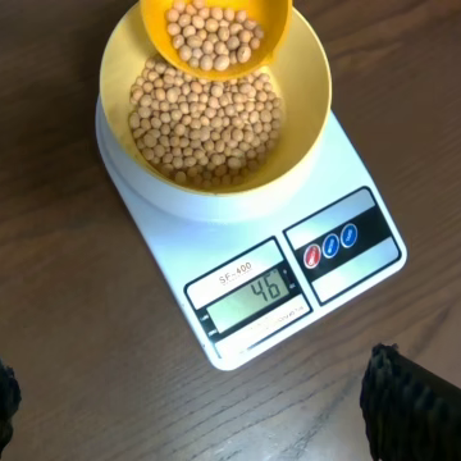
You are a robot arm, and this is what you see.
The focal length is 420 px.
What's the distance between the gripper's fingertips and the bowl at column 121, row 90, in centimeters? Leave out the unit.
17.8
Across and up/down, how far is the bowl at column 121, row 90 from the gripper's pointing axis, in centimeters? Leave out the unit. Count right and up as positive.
(-3.8, 4.1)
